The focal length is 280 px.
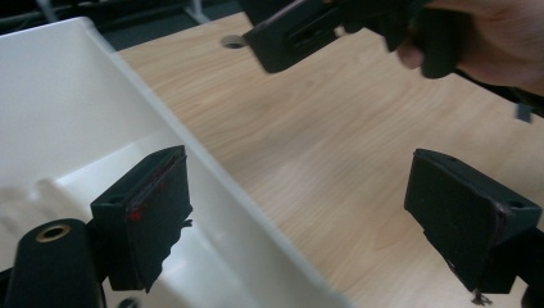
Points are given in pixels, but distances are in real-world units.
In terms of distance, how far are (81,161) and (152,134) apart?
0.121 meters

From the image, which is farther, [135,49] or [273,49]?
[135,49]

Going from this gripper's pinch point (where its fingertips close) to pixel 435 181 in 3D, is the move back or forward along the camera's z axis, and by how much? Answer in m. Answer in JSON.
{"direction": "back", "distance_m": 0.030}

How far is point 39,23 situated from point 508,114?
6.652 ft

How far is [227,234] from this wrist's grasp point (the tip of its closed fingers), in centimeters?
11.5

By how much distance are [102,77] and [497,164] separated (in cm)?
46.4

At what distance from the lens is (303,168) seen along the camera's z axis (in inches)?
13.00

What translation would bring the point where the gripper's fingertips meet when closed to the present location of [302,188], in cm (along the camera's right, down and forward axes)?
(2.4, 3.0, 19.9)

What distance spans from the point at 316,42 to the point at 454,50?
11.6 cm

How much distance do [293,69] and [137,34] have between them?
5.147 ft

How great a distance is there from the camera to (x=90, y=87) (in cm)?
25.8

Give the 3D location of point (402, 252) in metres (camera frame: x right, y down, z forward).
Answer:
(0.128, 0.096, 0.273)

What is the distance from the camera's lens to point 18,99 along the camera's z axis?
0.744ft

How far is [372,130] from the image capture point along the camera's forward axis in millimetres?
379

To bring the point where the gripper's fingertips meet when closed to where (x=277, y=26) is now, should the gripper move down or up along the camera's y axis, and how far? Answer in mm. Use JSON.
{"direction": "up", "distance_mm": 66}

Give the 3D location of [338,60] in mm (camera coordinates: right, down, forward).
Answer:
(114, -161, 480)

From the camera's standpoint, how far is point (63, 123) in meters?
0.264

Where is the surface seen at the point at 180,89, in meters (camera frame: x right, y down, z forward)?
(-0.134, -0.095, 0.406)

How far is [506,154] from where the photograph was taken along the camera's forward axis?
36.6cm

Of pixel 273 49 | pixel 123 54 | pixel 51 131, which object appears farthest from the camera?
pixel 123 54

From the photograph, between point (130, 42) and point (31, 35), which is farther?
point (130, 42)

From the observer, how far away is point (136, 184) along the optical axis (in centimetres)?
7.0

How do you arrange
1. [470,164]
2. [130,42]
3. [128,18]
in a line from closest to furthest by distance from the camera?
[470,164], [130,42], [128,18]

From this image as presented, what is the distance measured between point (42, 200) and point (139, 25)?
177.8cm

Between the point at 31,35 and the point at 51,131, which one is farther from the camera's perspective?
the point at 51,131

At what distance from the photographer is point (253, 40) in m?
0.131

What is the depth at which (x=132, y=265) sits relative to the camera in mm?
65
